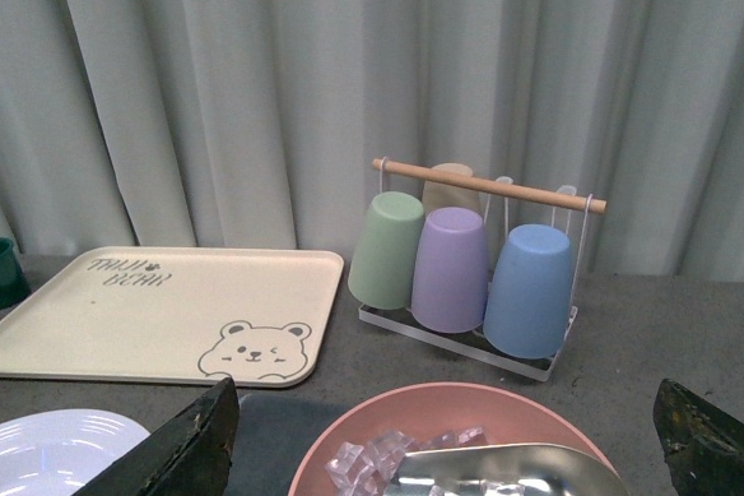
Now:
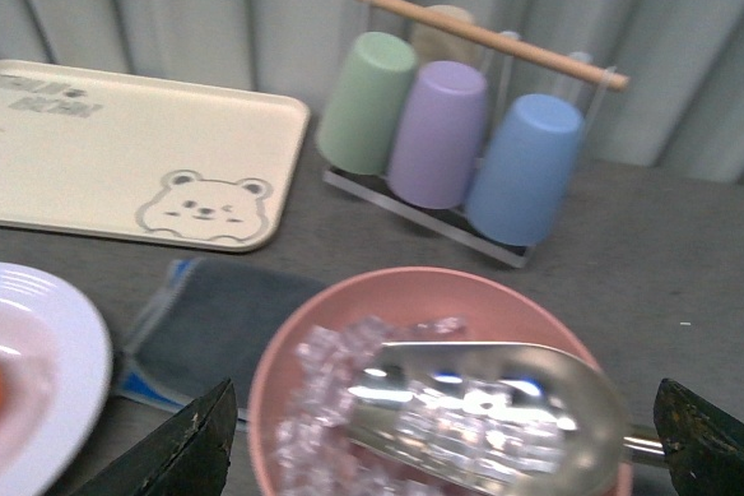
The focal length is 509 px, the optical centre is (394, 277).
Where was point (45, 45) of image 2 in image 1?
[133, 232]
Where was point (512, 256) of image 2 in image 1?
[536, 371]
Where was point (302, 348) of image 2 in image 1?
[332, 464]
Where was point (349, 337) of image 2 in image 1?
[375, 451]
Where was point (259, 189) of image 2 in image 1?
[301, 331]
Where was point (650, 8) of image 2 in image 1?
[631, 142]
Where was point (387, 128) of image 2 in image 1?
[406, 267]
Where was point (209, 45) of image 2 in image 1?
[259, 216]
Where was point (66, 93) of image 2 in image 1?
[146, 268]
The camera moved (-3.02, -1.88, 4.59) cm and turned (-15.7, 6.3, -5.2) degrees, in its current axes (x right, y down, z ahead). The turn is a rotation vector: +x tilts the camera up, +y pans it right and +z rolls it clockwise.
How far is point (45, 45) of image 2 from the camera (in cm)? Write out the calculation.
In image 1: (133, 232)
Lens distortion: small
Without the rotation = (133, 232) rotated by (15.7, -6.3, 5.2) degrees = (47, 45)
Shift in x = 47 - 45 = 2 px, too small to triangulate
Depth ≈ 59.3 cm
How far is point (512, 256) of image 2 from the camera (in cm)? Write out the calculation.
In image 1: (536, 371)
Lens distortion: small
Without the rotation = (536, 371) rotated by (15.7, -6.3, 5.2) degrees = (473, 239)
Shift in x = 473 - 512 = -39 px
Pixels from centre = 473 - 394 = 79 px
Depth = (focal length * move right - pixels from centre * move ahead) / shift = (509 * (-3.02) - 79 * 4.59) / (-39) = (-1537.18 - 362.61) / (-39) = -1899.79 / (-39) = 48.7 cm
